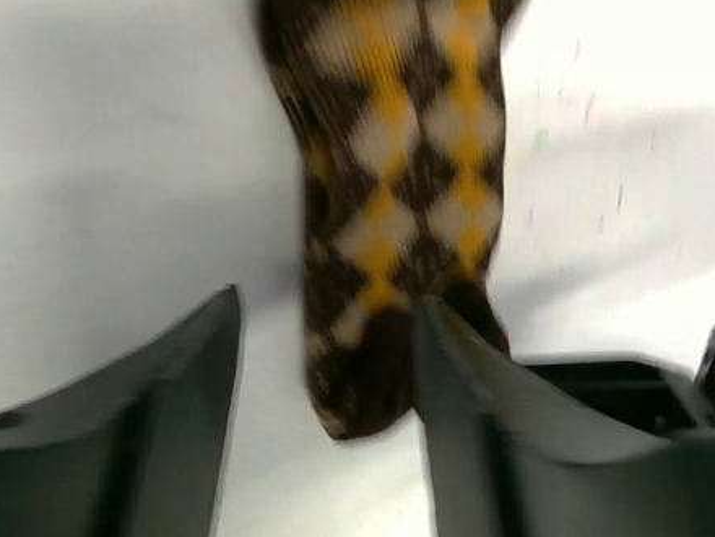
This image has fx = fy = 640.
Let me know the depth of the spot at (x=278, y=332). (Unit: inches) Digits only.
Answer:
8
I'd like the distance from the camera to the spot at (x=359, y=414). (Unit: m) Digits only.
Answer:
0.20
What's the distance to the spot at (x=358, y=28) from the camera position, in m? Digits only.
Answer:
0.17
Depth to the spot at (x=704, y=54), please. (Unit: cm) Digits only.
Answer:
30
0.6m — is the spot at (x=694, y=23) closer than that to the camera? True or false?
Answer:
true
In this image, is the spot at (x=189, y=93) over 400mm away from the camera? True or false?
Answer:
false
